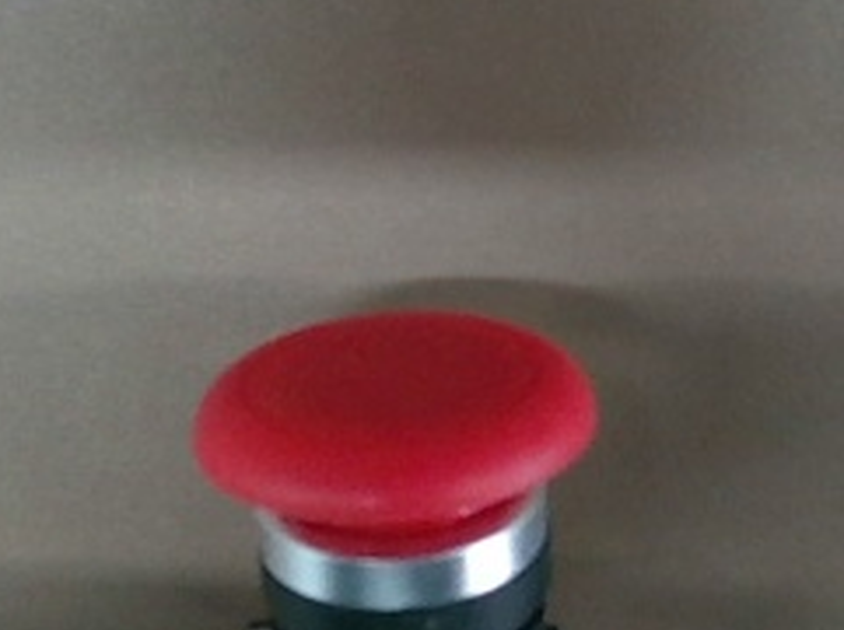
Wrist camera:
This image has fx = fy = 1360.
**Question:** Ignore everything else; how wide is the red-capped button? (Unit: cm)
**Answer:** Around 4cm.

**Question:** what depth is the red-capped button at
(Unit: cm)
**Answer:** Around 13cm.

